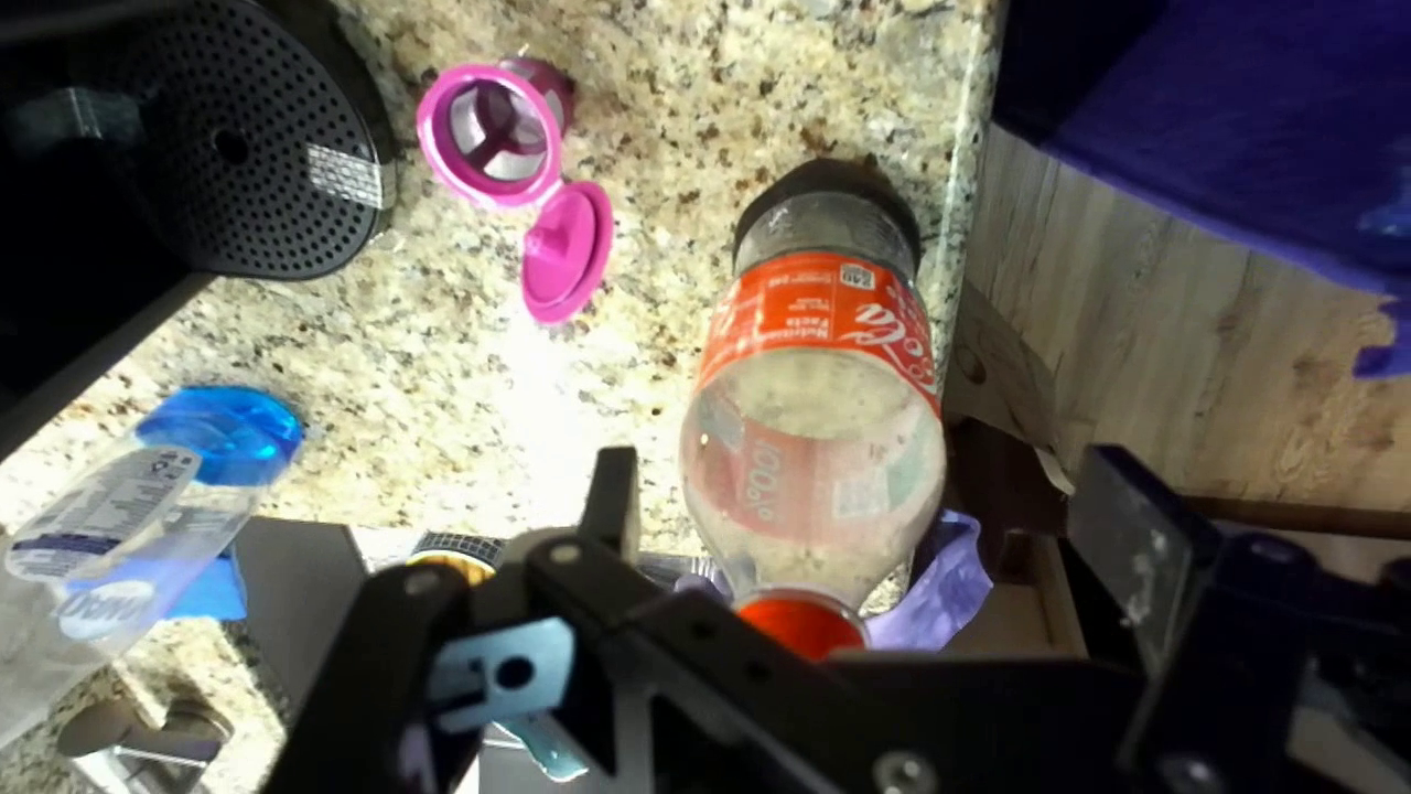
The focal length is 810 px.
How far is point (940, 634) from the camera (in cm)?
52.3
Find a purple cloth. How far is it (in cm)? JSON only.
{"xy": [1237, 117], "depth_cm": 25.6}
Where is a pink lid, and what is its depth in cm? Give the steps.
Pixel: (570, 235)
Edges: (547, 323), (582, 183)
Size in the image = √((582 − 547)² + (323 − 183)²) = 144 px
True size ≈ 5.1 cm
Distance = focal length × true size / size in the image = 810 × 5.1 / 144 = 28.7 cm
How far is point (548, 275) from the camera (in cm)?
28.6
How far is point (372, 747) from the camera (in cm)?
8.0
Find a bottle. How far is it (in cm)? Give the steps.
Pixel: (810, 428)
Edges: (698, 376), (943, 441)
Size in the image = √((943 − 698)² + (441 − 376)²) = 253 px
True size ≈ 6.8 cm
Distance = focal length × true size / size in the image = 810 × 6.8 / 253 = 21.8 cm
